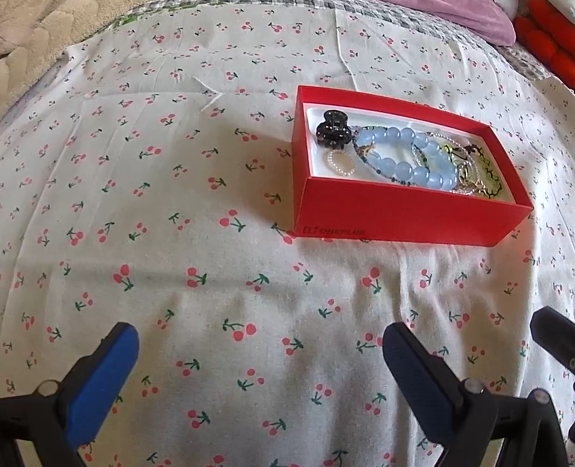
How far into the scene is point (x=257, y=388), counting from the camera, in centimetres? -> 14.0 cm
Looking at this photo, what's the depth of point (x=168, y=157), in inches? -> 8.0 in
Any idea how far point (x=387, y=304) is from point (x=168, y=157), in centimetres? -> 18.9 cm
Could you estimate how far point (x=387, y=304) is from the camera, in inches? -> 6.9 in
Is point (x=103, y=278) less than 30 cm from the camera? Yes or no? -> yes
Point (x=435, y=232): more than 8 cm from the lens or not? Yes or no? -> yes
